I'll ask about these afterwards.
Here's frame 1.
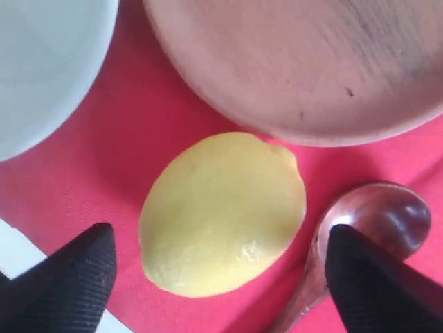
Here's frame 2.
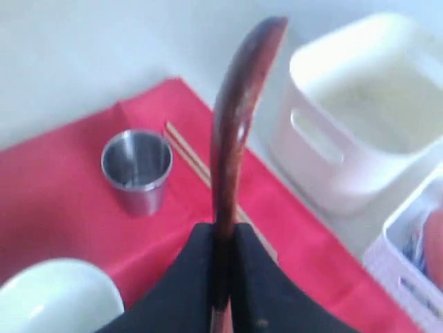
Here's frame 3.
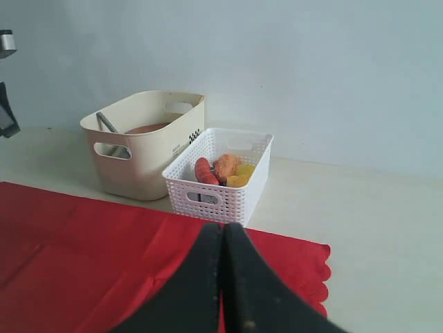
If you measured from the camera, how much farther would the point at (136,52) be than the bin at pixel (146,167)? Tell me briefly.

Something like 19 cm.

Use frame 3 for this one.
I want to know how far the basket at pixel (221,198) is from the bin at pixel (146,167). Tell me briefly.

Looks like 16 cm.

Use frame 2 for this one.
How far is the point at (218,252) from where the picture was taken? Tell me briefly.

Close to 10 cm.

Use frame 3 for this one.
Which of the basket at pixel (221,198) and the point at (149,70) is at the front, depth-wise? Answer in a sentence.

Pretty sure it's the basket at pixel (221,198).

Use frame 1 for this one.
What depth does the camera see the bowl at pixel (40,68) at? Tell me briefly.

Roughly 15 cm from the viewpoint.

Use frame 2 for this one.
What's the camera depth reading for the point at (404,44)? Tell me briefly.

Looks like 51 cm.

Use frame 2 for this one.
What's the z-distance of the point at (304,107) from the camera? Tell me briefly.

Looks like 39 cm.

